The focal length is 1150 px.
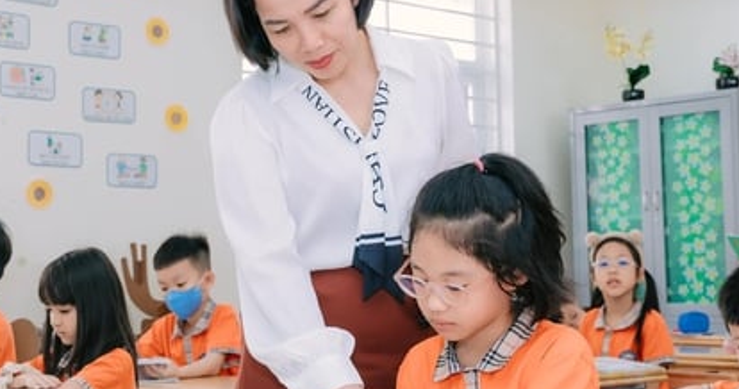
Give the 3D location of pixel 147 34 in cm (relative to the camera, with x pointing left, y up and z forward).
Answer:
(96, 69, 494)

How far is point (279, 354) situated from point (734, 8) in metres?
5.51

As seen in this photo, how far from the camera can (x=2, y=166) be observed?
4478 millimetres

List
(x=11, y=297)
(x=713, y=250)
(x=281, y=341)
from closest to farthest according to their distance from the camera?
(x=281, y=341) < (x=11, y=297) < (x=713, y=250)

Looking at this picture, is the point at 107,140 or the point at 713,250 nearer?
the point at 107,140

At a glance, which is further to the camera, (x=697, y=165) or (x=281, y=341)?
(x=697, y=165)

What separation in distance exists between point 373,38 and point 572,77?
17.5ft

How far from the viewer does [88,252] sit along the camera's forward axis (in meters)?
3.26

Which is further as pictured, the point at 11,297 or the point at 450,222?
the point at 11,297

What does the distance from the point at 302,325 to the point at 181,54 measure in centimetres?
385

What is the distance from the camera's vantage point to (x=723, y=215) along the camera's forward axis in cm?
587

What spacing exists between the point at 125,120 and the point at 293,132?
3.50m

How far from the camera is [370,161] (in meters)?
1.47

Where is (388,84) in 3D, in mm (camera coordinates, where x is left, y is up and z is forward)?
(-25, 147, 1537)

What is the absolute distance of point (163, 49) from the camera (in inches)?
197

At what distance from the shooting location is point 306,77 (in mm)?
1511

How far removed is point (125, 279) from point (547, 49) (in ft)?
9.97

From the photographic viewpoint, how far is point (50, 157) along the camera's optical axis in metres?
4.61

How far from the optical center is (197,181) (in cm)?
505

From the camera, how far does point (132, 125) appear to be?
486 centimetres

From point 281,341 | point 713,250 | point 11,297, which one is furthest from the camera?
point 713,250

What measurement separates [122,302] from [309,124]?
6.17ft

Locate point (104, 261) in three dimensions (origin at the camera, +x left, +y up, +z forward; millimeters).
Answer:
(755, -191, 3240)
